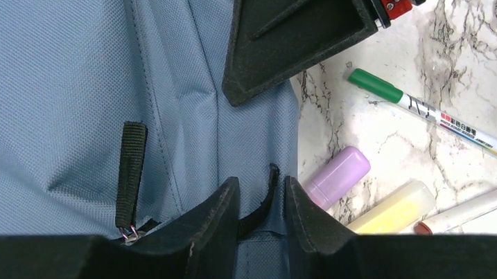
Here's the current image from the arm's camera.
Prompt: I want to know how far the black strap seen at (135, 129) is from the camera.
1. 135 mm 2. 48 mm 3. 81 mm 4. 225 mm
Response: 1.

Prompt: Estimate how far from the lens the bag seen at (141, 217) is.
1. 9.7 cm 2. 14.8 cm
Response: 2.

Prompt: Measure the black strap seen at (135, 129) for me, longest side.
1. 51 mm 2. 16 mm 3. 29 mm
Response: 1.

